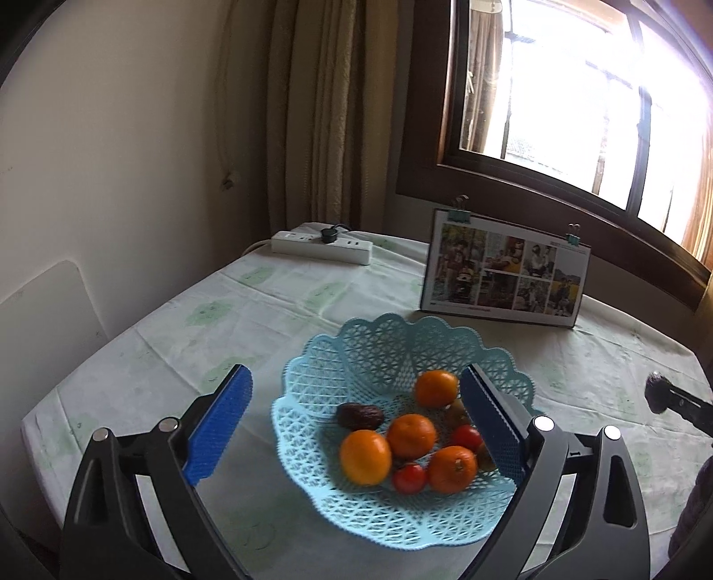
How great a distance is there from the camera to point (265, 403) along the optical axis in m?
0.231

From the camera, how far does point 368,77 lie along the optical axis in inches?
22.03

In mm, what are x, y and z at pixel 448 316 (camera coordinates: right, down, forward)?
(137, 34, 379)

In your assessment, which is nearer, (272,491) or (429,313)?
(272,491)

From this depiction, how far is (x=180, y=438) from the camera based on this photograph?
6.2 cm

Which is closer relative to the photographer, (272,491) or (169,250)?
(272,491)

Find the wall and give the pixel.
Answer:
[111, 133]

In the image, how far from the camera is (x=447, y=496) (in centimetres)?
15.7

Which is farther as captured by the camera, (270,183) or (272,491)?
(270,183)

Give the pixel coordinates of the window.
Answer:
(579, 103)

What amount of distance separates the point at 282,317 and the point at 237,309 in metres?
0.068

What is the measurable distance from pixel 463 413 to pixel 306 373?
14.0 centimetres

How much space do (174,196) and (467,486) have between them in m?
0.761

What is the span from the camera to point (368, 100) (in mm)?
598

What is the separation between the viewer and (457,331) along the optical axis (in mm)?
262

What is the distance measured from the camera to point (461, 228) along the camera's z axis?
34.6cm

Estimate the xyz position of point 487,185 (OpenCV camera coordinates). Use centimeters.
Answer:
(38.3, -30.8, 67.8)

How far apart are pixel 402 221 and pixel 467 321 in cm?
56.3

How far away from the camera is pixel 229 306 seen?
351 millimetres
